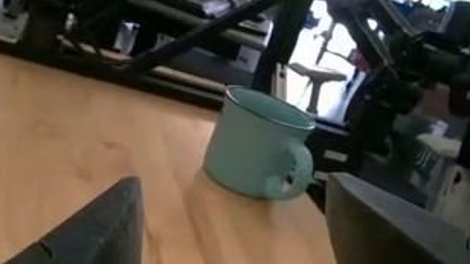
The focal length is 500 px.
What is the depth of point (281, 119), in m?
0.573
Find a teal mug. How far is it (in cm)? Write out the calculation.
Pixel: (258, 154)
Opposite edges: (214, 131), (311, 163)
Apparent size = √((311 - 214)² + (163 - 131)²) = 102 px
Physical size ≈ 10.9 cm
Depth = focal length × physical size / apparent size = 500 × 10.9 / 102 = 53.4 cm
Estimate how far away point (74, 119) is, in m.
0.578
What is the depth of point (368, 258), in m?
0.086
